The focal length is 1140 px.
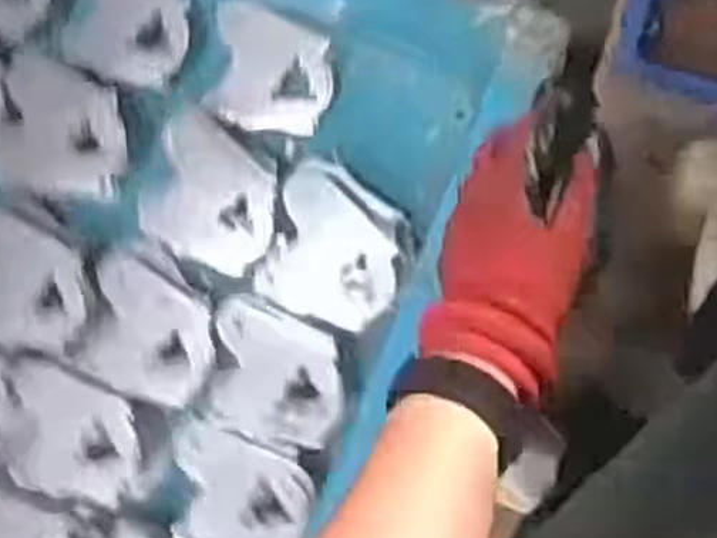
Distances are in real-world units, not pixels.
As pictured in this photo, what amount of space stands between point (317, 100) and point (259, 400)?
1.120 feet

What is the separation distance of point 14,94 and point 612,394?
73.1cm

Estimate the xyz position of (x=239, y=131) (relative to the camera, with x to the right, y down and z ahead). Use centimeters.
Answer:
(-13.5, -15.5, 126.6)

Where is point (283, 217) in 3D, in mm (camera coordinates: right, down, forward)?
(-83, -58, 1240)

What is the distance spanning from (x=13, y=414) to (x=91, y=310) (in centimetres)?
14.8

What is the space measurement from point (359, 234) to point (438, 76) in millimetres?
218

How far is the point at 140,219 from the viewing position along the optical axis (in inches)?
49.69

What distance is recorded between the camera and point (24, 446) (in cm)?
128.6

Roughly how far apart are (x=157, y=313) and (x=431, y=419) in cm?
80.7

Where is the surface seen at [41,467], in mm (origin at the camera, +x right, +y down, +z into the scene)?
(-358, 222, 1290)

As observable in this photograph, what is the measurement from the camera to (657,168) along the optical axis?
1.224m

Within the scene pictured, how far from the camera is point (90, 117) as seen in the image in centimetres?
125.3

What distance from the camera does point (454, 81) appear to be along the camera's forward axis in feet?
4.257

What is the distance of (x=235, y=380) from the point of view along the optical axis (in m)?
1.266

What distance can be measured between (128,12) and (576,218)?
83.1 centimetres

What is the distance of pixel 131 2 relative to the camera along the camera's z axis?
1.246 m

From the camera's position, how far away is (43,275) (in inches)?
49.75

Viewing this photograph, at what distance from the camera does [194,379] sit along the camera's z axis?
4.179 ft
